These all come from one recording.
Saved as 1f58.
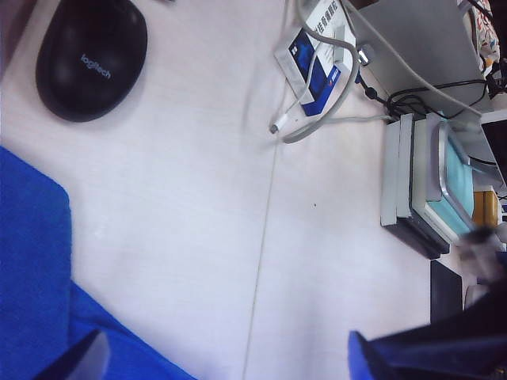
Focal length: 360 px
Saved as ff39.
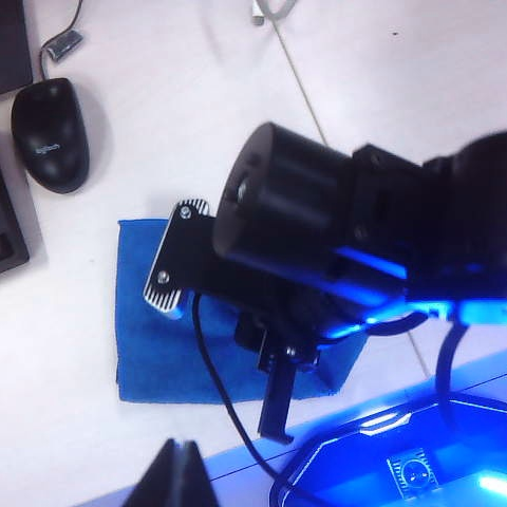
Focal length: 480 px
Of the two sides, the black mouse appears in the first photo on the left.
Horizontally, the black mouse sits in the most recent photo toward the left.
